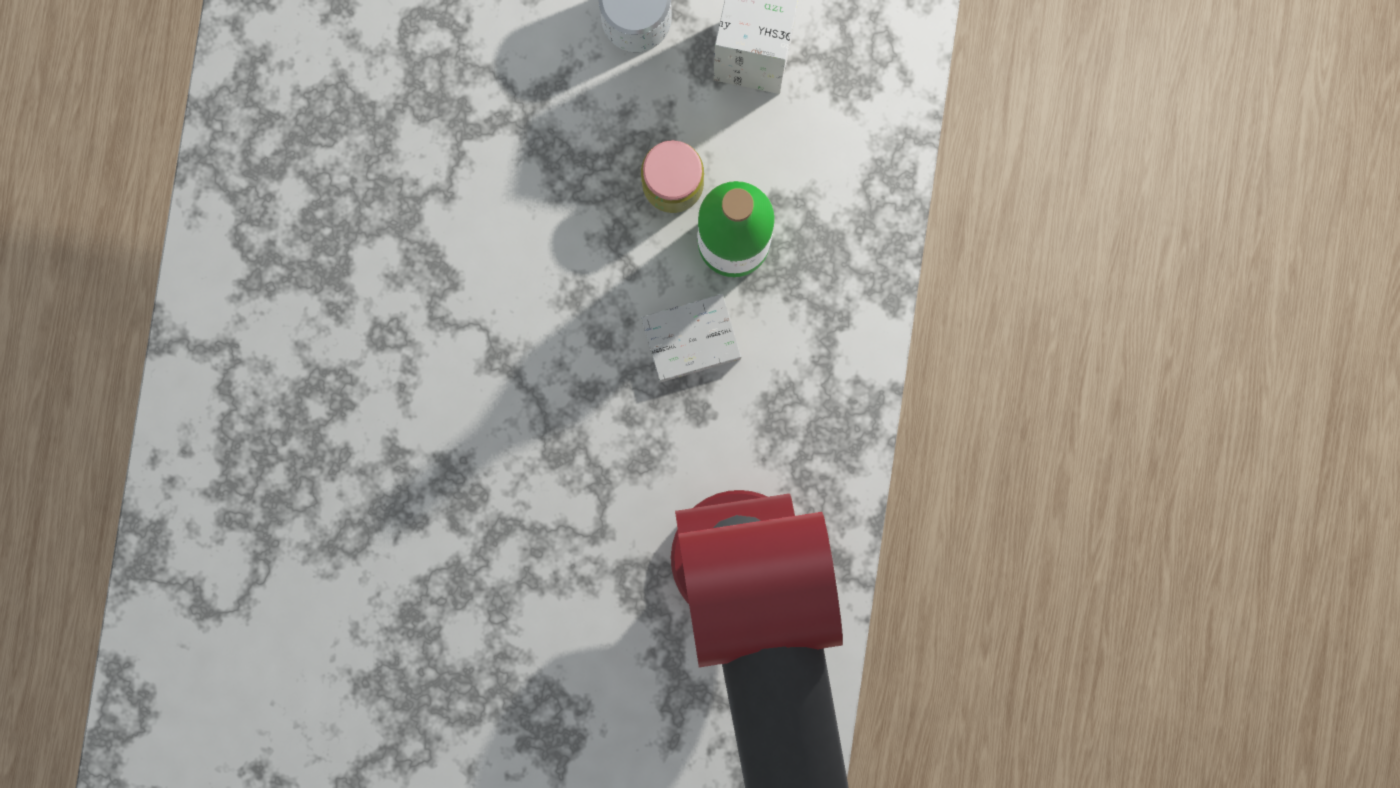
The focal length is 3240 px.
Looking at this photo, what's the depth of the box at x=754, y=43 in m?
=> 3.2 meters
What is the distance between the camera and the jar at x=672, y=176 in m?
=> 3.3 meters
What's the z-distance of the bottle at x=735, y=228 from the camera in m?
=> 3.2 meters
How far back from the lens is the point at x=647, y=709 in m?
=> 3.4 meters
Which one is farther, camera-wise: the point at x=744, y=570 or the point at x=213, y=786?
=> The point at x=213, y=786
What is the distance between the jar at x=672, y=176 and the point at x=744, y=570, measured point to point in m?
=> 0.9 meters
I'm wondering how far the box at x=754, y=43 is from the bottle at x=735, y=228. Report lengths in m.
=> 0.2 meters
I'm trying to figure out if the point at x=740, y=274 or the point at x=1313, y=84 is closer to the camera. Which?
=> The point at x=740, y=274
